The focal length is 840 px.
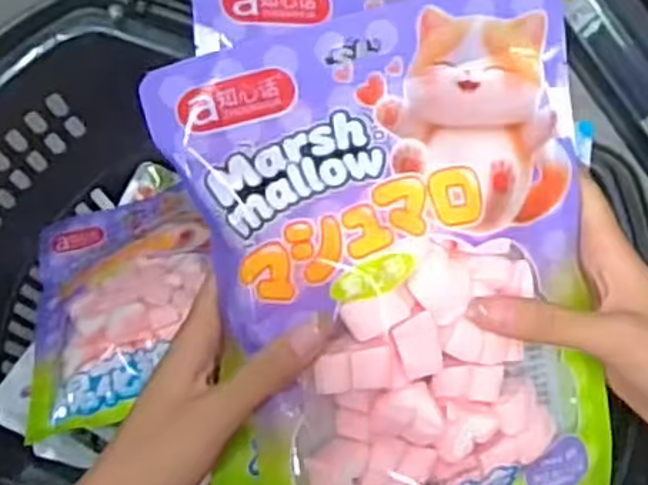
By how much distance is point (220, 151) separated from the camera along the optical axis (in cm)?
32.9

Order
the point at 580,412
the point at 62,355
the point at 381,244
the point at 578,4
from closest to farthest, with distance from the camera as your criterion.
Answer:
the point at 381,244 → the point at 580,412 → the point at 62,355 → the point at 578,4

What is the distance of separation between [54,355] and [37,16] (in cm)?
24.9

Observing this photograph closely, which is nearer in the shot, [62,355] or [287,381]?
[287,381]

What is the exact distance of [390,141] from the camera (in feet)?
1.128

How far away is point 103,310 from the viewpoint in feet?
2.060

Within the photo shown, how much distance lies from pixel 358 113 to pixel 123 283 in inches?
14.64

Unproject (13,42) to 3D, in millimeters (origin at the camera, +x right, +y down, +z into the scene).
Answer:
(-209, -134, 574)

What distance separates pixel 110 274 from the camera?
2.242ft

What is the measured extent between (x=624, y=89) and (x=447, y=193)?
0.637 metres

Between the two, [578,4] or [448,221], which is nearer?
[448,221]

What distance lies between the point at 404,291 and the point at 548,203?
0.263ft

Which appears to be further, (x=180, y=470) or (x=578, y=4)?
(x=578, y=4)

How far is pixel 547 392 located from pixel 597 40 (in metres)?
0.620

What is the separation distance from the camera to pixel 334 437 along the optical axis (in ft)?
1.215

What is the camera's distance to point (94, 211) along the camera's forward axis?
0.763m

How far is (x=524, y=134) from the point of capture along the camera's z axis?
0.357 meters

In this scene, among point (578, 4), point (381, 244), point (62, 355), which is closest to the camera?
point (381, 244)

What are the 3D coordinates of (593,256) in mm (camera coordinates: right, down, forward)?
(119, 6, 369)

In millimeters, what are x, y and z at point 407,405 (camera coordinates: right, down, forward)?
(36, 71, 357)

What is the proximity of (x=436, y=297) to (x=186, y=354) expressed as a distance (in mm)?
108

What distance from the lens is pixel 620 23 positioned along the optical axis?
0.898m

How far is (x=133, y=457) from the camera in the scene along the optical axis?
1.123 ft
